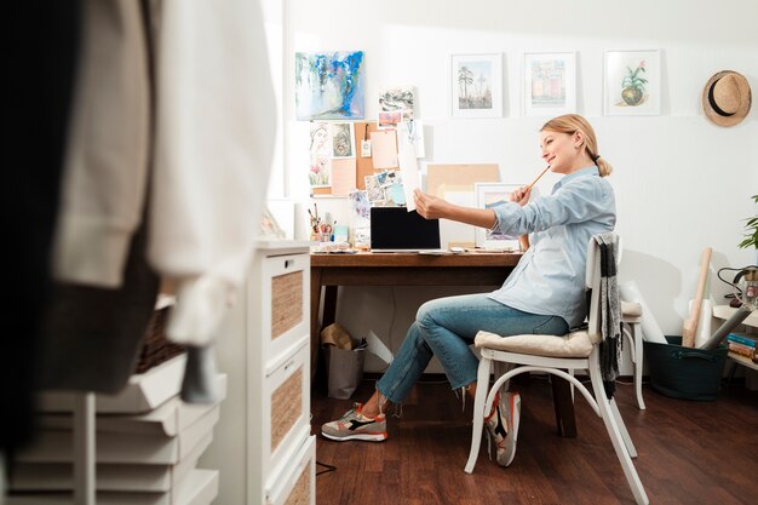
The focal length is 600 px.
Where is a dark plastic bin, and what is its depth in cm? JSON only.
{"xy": [684, 369], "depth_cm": 264.7}
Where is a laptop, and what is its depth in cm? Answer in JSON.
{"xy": [403, 231], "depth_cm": 274.4}
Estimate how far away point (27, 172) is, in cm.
66.4
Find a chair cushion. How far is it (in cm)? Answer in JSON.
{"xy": [539, 344], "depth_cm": 181.3}
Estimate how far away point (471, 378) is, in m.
1.965
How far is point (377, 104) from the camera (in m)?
3.027
